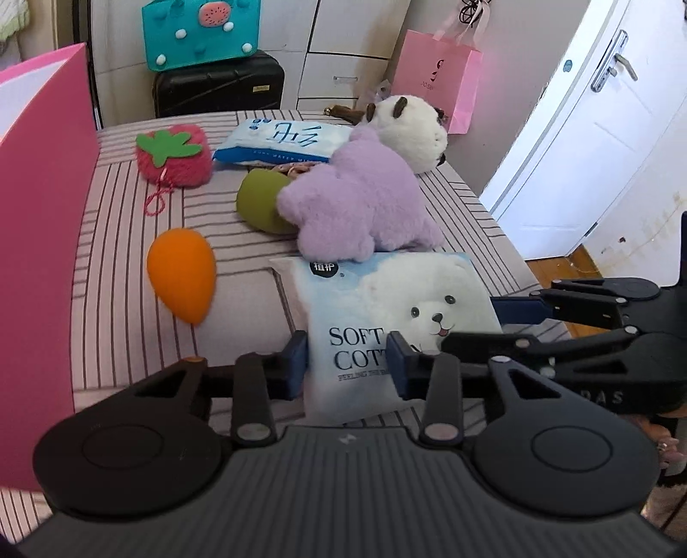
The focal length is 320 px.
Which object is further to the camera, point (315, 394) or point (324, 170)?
point (324, 170)

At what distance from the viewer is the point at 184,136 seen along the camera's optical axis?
0.636ft

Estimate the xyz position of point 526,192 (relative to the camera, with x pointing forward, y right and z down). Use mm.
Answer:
(844, 547, -220)

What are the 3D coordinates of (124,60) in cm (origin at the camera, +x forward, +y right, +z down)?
(59.5, -62.2, -57.5)

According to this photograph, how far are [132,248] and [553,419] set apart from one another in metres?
0.221

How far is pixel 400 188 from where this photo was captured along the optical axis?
0.188m

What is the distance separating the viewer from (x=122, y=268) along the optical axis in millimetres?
162

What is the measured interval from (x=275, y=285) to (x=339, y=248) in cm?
4.7

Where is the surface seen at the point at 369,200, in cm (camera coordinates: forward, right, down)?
(17.7, 1.3, -3.6)

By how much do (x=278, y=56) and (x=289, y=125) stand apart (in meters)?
0.818

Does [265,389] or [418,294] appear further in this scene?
[418,294]

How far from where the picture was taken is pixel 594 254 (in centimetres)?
128.5

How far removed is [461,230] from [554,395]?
0.699 feet

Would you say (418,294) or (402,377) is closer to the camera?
(402,377)

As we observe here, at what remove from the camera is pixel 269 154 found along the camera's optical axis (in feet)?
0.726

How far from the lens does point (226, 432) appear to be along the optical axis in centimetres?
12.8

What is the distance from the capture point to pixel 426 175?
300 millimetres

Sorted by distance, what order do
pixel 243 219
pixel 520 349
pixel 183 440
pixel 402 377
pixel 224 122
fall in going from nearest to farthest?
1. pixel 183 440
2. pixel 402 377
3. pixel 520 349
4. pixel 243 219
5. pixel 224 122

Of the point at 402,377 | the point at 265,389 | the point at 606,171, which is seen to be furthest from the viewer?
the point at 606,171

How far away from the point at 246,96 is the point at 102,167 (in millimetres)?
612

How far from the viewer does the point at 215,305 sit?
0.548 feet

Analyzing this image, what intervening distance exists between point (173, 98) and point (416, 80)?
0.677 m

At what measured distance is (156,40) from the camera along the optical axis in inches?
19.58
